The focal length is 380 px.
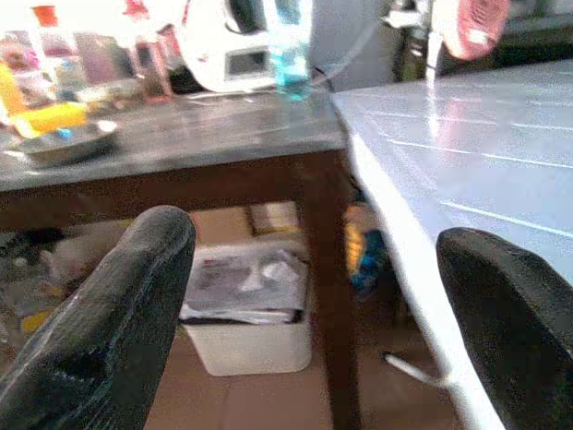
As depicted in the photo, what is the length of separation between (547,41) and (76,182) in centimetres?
97.2

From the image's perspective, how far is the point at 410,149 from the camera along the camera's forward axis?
384 millimetres

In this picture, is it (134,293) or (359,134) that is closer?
(134,293)

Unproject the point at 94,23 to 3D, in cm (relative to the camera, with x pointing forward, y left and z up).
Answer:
(104.8, 53.6, 53.5)

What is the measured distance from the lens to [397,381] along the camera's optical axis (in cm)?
95.5

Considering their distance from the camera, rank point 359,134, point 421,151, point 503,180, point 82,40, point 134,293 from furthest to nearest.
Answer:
1. point 82,40
2. point 359,134
3. point 421,151
4. point 503,180
5. point 134,293

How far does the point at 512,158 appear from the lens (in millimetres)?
322

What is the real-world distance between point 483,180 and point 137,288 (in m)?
0.29

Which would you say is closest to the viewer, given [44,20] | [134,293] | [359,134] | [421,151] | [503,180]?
[134,293]

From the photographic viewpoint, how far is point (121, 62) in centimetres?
107.5

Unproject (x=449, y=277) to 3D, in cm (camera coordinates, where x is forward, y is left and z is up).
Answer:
(9.6, -4.2, -1.6)

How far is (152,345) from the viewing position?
0.07m

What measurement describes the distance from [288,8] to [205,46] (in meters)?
0.29

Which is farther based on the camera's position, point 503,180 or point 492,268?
point 503,180

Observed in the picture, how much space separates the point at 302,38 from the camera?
0.68 metres

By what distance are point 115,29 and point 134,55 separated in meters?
0.19

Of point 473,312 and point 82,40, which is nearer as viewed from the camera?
point 473,312

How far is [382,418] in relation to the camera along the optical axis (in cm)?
87.6

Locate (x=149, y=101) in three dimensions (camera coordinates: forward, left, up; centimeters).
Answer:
(97.0, 35.4, 29.2)

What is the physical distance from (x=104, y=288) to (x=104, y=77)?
3.950ft

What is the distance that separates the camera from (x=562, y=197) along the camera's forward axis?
9.73 inches

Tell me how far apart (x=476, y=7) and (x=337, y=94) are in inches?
11.03

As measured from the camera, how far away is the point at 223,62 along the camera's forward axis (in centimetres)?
85.4
